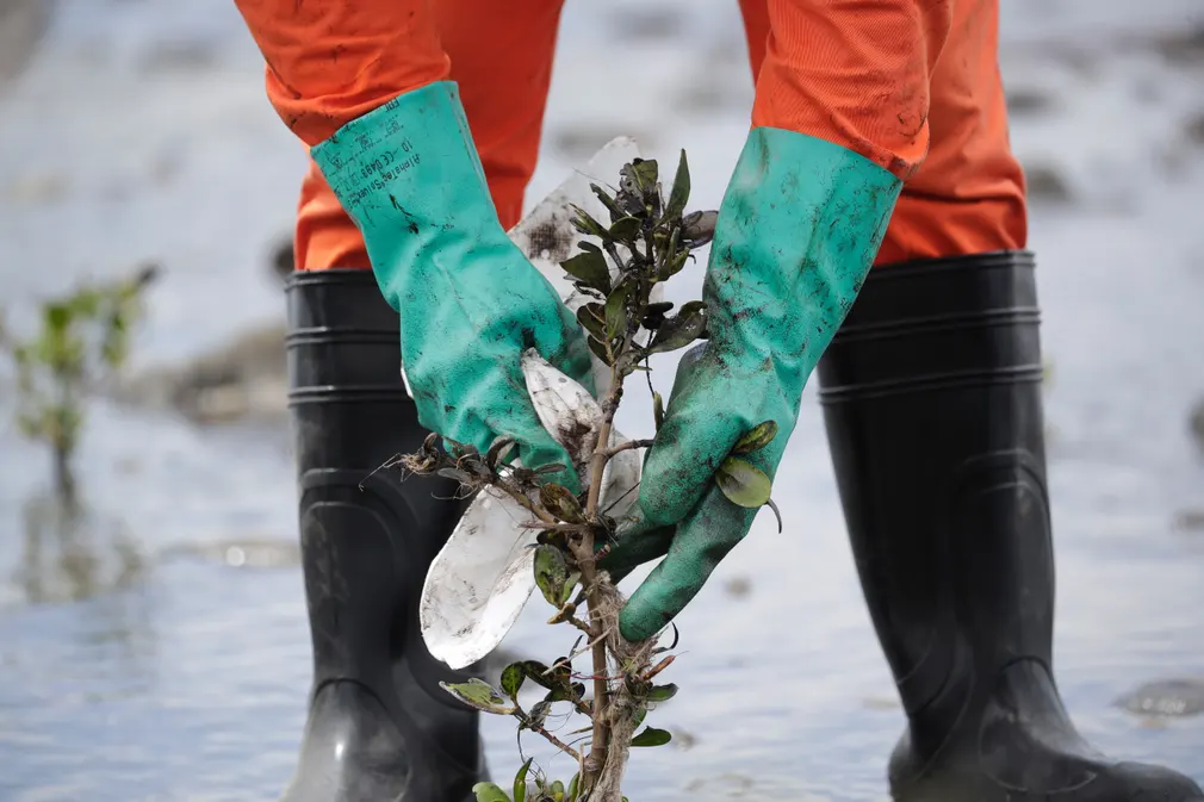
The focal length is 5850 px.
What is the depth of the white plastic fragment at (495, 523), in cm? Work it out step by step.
Opposite edges: (619, 136), (492, 651)
True size ≈ 33.5 cm
Size in the image = √((619 - 492)² + (651 - 136)²) = 530 px
Distance from the camera = focal length · true size / size in the image = 5850 · 33.5 / 530 = 369.8 cm
